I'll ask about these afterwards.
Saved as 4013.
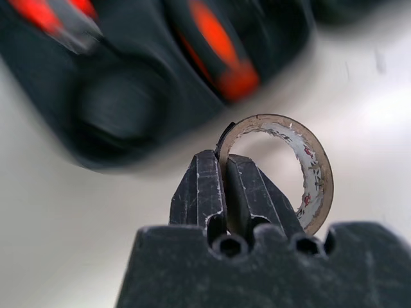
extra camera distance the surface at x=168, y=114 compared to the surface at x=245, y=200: 5.8 centimeters
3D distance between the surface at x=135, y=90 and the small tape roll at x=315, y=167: 9.3 centimeters
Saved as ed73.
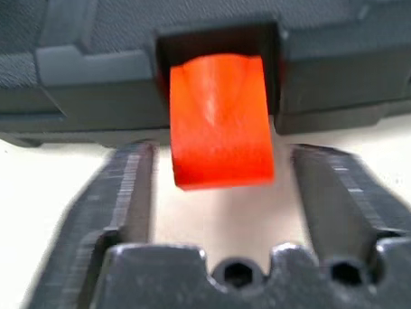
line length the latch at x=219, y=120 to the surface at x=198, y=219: 5.2 centimeters
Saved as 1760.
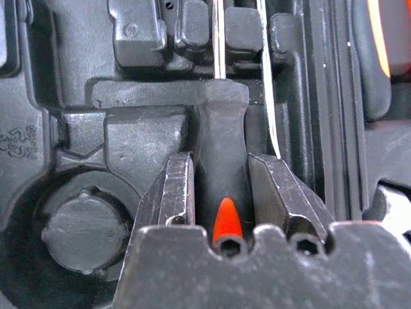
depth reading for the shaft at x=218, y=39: 10.5 centimeters
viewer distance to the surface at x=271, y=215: 7.0 centimeters
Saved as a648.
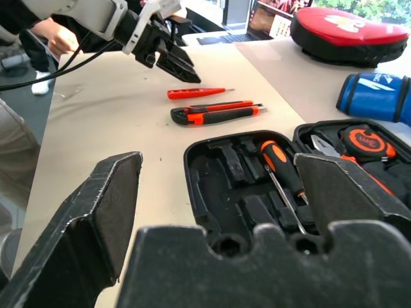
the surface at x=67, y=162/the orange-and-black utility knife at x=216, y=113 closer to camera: the surface at x=67, y=162
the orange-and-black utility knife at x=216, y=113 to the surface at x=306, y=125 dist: 12.8 centimeters
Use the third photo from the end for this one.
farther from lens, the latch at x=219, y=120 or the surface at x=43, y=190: the surface at x=43, y=190
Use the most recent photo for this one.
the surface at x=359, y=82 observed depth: 36.8 centimeters
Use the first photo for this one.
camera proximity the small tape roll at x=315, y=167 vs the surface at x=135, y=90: the small tape roll at x=315, y=167
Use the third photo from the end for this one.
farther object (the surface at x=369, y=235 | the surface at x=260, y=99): the surface at x=260, y=99
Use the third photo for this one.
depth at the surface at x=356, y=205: 10.8 centimeters
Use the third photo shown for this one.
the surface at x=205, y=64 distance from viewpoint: 11.2 centimeters
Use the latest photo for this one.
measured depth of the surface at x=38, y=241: 5.5 centimeters
